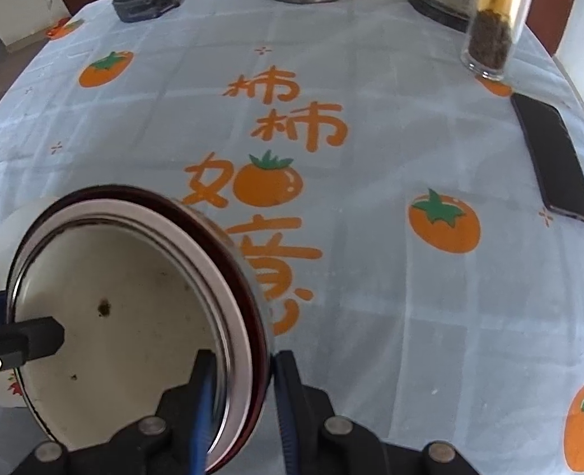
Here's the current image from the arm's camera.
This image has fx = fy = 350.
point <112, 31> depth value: 47.3 centimeters
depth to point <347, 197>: 26.9 centimeters
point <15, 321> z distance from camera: 11.6 centimeters
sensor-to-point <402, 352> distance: 21.2 centimeters
